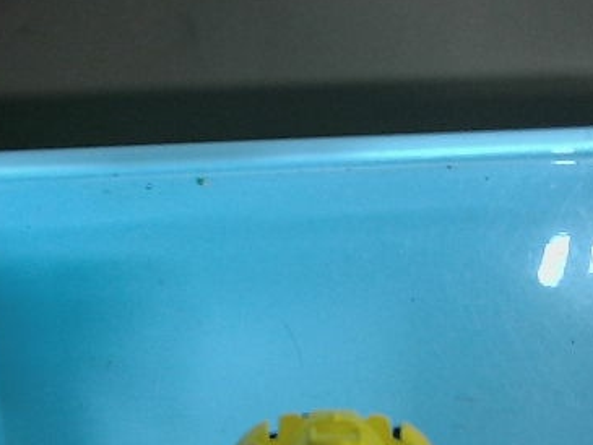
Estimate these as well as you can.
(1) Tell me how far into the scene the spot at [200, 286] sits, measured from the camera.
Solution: Approximately 264 millimeters.
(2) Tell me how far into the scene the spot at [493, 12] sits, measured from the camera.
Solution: Approximately 262 millimeters.
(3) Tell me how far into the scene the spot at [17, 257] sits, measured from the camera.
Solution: Approximately 259 millimeters.
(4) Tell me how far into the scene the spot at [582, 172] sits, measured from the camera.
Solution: Approximately 267 millimeters.
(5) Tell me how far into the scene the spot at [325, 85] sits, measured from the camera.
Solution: Approximately 261 millimeters.
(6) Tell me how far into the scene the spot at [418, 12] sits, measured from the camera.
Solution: Approximately 260 millimeters.
